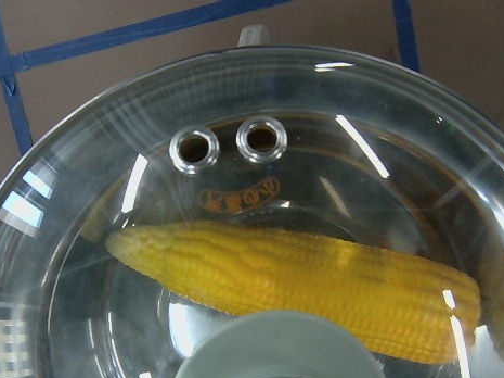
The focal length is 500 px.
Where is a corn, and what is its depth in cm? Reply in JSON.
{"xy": [383, 293], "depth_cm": 22.4}
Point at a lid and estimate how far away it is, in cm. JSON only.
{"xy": [237, 181], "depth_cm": 23.1}
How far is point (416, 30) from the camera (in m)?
0.294
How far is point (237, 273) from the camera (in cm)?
22.7
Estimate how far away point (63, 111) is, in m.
0.311
